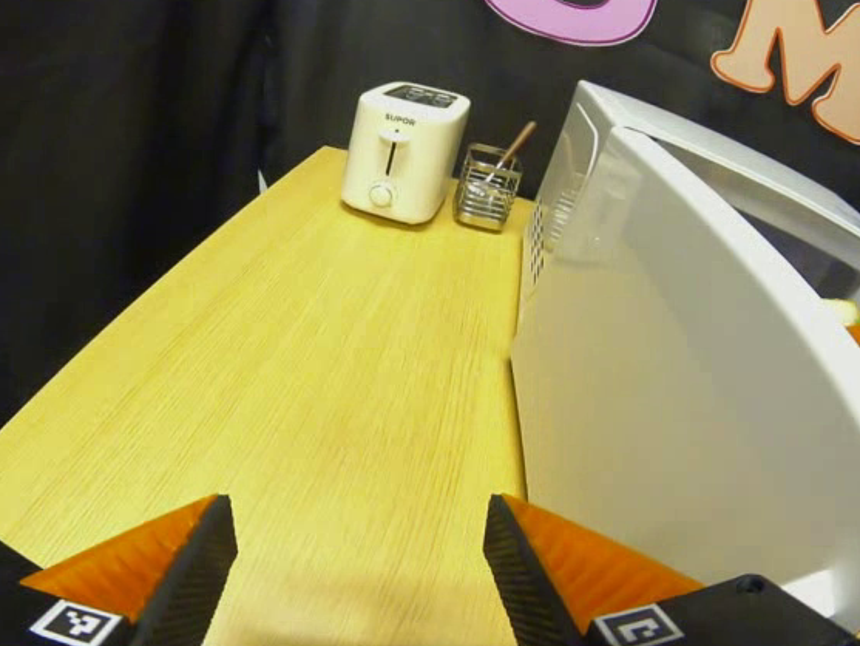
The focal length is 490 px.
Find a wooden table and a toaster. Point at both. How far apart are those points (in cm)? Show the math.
Wooden table: pixel (306, 380), depth ~ 38.1 cm
Toaster: pixel (406, 153), depth ~ 56.5 cm
Difference across the image ~ 28.6 cm
Depth difference = 56.5 - 38.1 = 18.4 cm
Straight-line distance = sqrt(difference across the image**2 + depth difference**2) = sqrt(28.6**2 + 18.4**2) = 34.0 cm
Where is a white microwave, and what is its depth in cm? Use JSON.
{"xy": [613, 176], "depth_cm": 28.8}
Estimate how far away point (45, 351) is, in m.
0.49
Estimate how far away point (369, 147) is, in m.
0.57
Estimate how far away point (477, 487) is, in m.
0.32
